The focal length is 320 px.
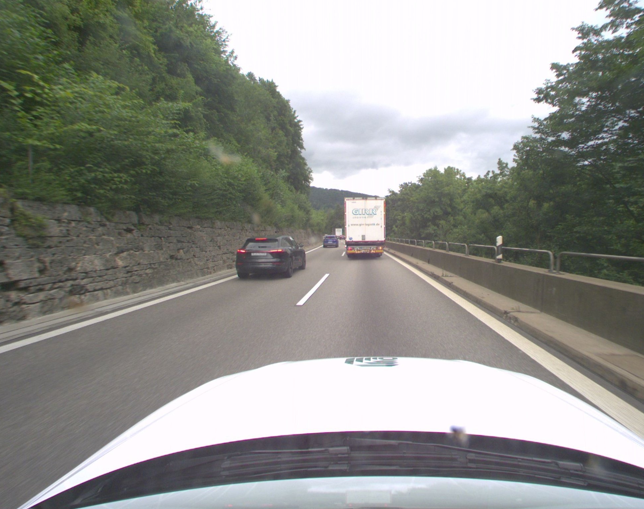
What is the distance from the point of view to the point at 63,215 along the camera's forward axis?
311 inches

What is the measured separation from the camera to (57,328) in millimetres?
6319

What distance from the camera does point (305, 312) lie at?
6.77 meters

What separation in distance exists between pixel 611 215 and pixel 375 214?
11564 mm

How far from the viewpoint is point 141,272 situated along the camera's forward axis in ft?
32.1

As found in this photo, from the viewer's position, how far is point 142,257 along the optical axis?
10046 millimetres

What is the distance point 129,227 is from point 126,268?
1.18 meters

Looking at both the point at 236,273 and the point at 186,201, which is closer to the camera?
the point at 236,273

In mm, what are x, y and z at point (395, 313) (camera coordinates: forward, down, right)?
(6268, 1149, 1474)

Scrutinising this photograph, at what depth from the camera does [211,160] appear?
15.0 m

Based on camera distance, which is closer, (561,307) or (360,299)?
(561,307)

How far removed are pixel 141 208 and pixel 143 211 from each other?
178 mm

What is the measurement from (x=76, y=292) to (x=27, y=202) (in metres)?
2.01

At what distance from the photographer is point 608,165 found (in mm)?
12230

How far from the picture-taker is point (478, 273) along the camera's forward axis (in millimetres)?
8685

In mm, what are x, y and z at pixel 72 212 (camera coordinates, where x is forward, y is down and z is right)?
(8129, -967, -5521)

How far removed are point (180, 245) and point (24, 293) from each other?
5.28m

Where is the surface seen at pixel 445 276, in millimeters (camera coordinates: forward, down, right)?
(10389, 736, 4192)

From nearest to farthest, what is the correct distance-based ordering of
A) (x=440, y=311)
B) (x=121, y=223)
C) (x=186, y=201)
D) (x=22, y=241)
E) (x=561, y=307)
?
(x=561, y=307) < (x=440, y=311) < (x=22, y=241) < (x=121, y=223) < (x=186, y=201)

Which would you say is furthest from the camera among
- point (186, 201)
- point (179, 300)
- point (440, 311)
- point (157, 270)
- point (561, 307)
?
point (186, 201)

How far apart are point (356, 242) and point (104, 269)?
521 inches

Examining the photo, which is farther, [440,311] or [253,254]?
[253,254]

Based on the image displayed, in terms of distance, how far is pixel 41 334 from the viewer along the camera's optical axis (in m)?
6.08
